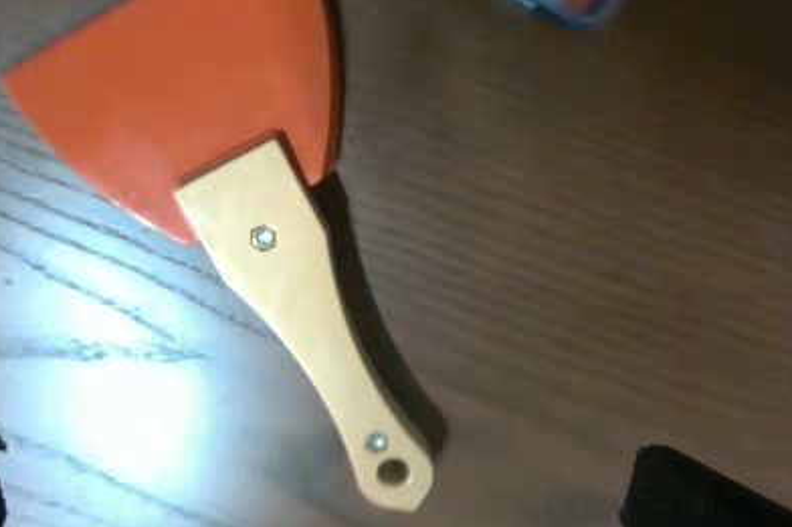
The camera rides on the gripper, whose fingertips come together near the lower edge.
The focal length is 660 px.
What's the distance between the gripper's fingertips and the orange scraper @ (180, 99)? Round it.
Around 5 inches, I'd say.

